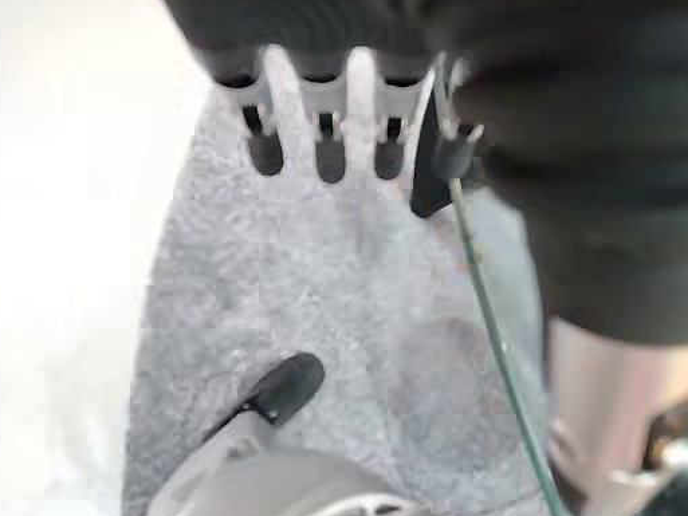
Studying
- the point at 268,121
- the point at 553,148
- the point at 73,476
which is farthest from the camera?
the point at 73,476

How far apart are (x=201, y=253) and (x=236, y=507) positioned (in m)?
0.477

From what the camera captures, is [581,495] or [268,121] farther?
[268,121]

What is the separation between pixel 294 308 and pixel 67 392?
32.4cm

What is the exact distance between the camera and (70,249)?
0.610 metres

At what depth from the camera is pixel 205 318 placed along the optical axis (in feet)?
1.933

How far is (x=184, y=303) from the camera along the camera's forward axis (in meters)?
0.593

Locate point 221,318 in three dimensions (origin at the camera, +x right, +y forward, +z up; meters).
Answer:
(-0.171, 0.586, -0.086)

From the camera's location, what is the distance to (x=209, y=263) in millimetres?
609

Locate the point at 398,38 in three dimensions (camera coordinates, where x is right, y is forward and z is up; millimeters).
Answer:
(8, 66, 33)

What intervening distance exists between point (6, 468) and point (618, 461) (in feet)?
2.240

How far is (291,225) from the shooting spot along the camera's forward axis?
0.598 m

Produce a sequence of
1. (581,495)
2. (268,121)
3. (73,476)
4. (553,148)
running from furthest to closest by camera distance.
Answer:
(73,476)
(268,121)
(581,495)
(553,148)

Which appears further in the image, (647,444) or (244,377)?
(244,377)

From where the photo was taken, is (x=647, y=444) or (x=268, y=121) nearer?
(x=647, y=444)

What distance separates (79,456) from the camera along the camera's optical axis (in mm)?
551

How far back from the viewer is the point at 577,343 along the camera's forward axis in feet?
0.197

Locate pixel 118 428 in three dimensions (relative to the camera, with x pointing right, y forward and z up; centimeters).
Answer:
(-30.9, 56.9, -23.5)

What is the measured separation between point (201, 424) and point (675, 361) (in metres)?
0.582

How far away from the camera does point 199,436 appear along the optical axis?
1.773ft

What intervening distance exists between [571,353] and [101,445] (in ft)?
2.180

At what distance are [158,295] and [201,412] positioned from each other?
0.171 m

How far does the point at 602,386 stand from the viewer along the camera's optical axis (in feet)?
0.198
